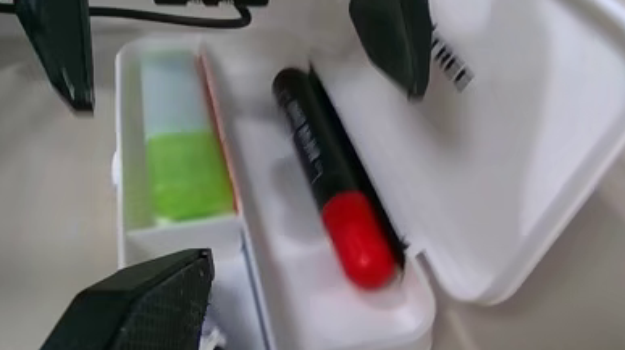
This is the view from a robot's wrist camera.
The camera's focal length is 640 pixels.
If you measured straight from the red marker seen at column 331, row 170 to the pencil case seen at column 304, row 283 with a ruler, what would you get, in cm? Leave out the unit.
4.4
